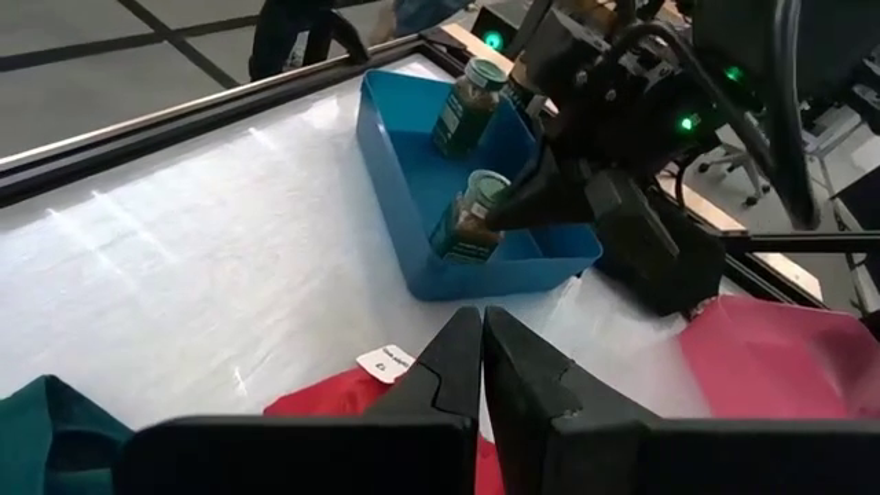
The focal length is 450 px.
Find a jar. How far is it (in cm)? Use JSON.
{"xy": [475, 98], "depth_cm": 47.0}
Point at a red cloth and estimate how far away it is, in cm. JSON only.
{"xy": [340, 396], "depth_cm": 28.4}
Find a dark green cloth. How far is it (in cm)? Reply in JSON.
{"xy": [62, 437], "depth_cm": 21.8}
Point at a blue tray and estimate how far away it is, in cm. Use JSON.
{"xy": [520, 275], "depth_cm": 39.2}
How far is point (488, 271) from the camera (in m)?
0.368
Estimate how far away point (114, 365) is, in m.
0.267
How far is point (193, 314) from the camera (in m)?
0.303
